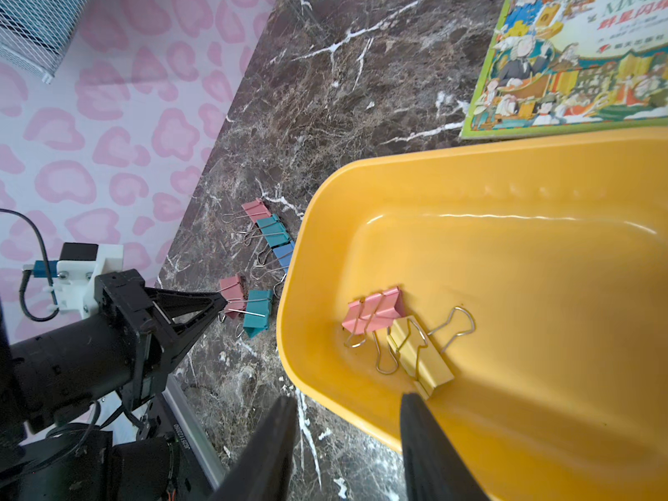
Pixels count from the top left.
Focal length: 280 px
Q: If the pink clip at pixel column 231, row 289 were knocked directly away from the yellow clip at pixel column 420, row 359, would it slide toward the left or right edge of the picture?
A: Left.
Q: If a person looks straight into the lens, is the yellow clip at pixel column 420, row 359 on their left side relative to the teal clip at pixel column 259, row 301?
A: Yes.
